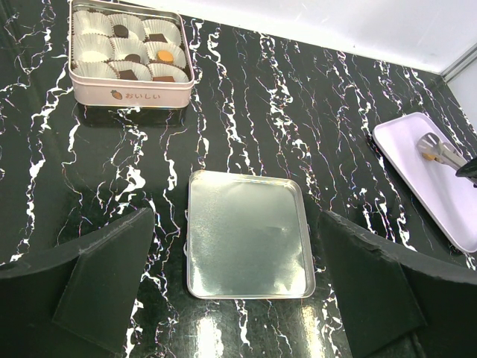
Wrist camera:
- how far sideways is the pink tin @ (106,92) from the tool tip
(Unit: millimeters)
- 200 mm to the left, more or less.
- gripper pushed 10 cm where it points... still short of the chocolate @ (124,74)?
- Yes.
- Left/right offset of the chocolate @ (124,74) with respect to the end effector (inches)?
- Best guess: 7.4 in to the left.
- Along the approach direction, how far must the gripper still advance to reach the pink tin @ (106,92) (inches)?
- 11.8 in in the pointing direction.
